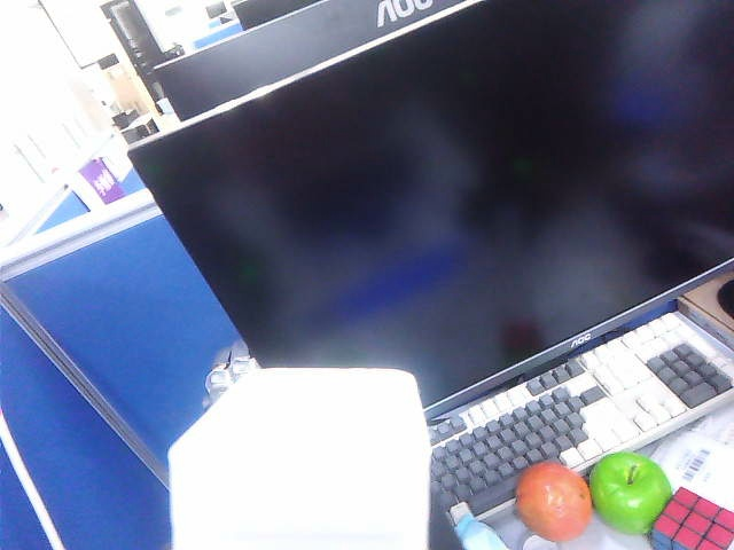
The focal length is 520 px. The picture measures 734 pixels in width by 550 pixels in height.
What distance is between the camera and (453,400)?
554mm

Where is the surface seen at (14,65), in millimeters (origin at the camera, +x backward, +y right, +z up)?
(-4118, -2874, 1671)

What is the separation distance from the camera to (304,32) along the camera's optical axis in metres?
0.621

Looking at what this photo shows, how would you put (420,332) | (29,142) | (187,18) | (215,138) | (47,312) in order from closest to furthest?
(215,138) < (420,332) < (47,312) < (29,142) < (187,18)

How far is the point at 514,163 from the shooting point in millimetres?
443

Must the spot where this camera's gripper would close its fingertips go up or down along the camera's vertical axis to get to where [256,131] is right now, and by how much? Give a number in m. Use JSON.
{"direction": "up", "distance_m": 0.141}

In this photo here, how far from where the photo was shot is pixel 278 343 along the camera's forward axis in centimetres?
46.1

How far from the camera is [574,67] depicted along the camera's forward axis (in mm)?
419

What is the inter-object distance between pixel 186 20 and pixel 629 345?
568.5 cm

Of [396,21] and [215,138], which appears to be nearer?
[215,138]

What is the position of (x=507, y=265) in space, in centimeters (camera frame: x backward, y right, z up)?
(-49.1, 12.3, 1.0)

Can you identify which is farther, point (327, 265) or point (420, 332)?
point (420, 332)

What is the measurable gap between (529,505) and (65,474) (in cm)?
47.2

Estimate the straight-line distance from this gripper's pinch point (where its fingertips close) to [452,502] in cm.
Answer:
57.4

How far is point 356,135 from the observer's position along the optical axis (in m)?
0.392

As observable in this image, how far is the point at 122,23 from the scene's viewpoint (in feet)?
16.561

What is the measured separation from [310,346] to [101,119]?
214.41 inches

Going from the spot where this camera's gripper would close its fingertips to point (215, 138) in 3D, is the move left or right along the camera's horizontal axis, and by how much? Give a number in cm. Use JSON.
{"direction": "left", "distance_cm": 10.4}

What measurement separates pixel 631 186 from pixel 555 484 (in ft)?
1.008

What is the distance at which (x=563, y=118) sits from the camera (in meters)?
0.437

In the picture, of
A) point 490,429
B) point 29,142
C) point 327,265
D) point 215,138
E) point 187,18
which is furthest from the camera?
point 187,18

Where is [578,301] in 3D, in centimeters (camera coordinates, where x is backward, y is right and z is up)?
(-54.1, 20.9, -2.7)

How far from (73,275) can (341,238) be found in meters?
0.334

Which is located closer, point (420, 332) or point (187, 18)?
point (420, 332)

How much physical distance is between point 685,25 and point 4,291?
0.696 meters

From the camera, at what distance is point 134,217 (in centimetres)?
56.2

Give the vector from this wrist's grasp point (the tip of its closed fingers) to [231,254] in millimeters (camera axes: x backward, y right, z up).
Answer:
(-316, -106, 55)
